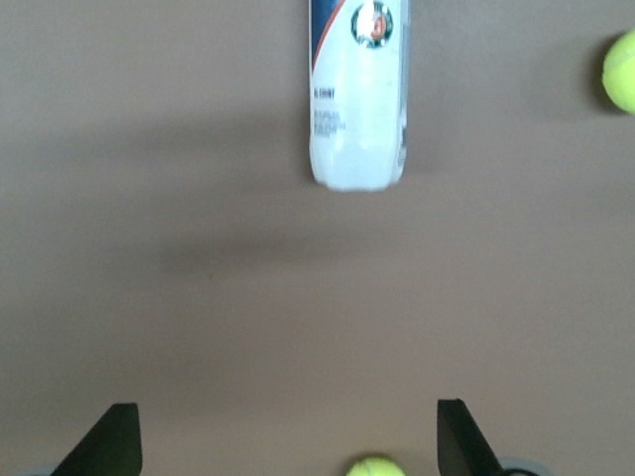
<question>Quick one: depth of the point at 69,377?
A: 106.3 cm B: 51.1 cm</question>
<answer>B</answer>
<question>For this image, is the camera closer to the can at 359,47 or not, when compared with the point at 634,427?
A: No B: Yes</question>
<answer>B</answer>
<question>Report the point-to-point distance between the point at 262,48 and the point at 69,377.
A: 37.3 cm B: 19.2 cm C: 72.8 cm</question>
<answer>A</answer>
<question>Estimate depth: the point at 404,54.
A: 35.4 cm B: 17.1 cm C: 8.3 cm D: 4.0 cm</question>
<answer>A</answer>
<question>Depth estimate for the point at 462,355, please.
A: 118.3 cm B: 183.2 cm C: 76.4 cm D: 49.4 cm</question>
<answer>D</answer>
